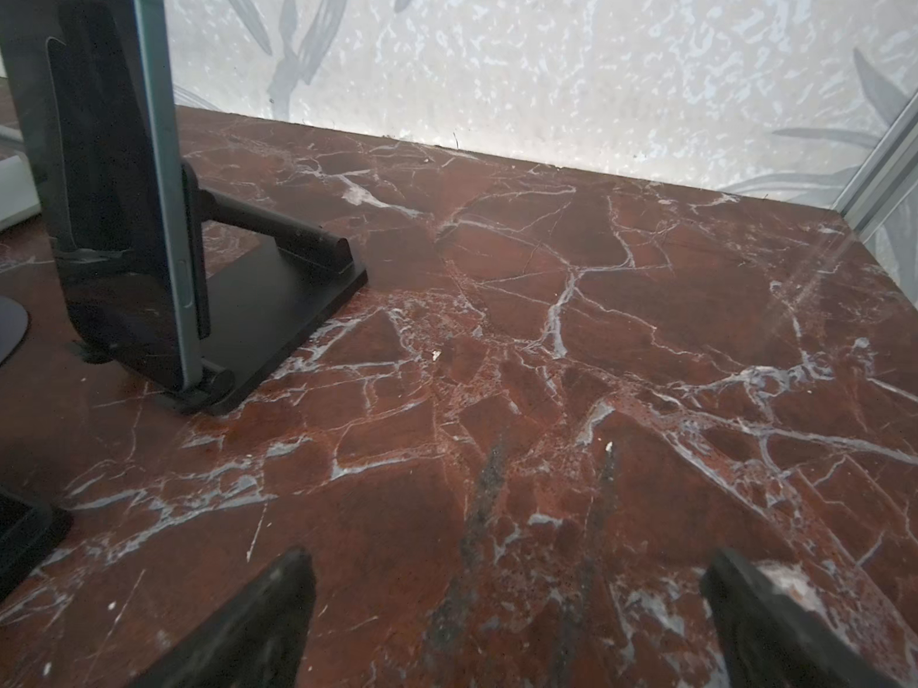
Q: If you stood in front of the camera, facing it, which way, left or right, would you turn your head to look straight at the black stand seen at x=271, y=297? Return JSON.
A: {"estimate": "right"}
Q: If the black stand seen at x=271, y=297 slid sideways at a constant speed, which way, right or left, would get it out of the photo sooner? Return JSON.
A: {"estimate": "left"}
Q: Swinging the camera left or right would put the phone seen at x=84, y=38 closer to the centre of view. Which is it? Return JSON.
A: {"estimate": "left"}
